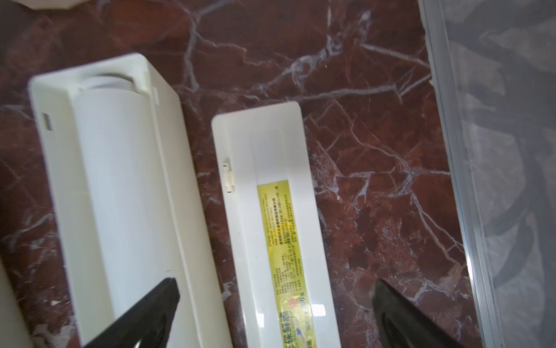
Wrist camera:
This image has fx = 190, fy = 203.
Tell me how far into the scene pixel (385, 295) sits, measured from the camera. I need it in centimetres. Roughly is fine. Approximately 8 cm
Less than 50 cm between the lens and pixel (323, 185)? Yes
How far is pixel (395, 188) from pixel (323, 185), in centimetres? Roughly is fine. Approximately 8 cm
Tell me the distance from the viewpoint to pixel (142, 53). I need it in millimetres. Approximately 219 mm
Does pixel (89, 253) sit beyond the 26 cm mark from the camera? No
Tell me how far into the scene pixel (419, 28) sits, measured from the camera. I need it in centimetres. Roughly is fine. Approximately 23 cm
